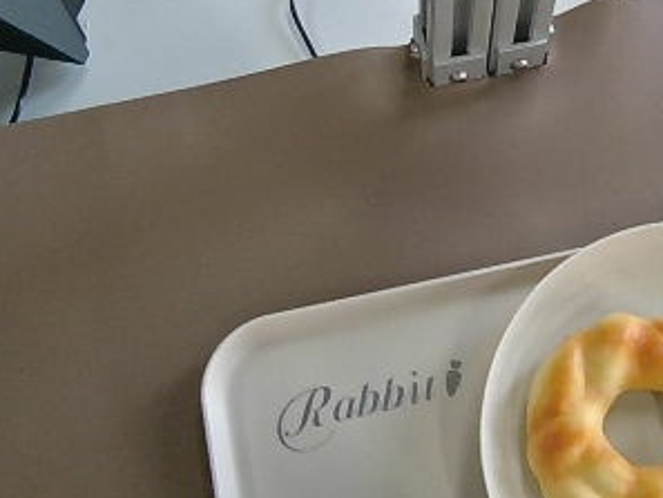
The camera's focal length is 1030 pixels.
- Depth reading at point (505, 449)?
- Its depth is about 0.449 m.
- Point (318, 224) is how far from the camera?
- Roughly 0.509 m.
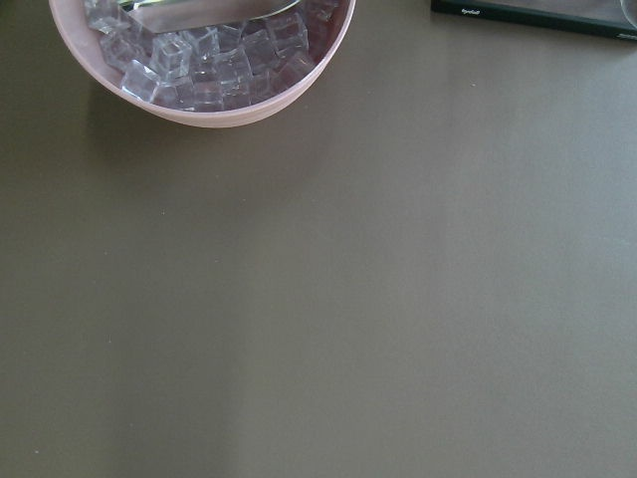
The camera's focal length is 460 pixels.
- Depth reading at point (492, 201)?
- Its depth is about 0.393 m.
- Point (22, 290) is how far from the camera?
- Roughly 0.359 m.
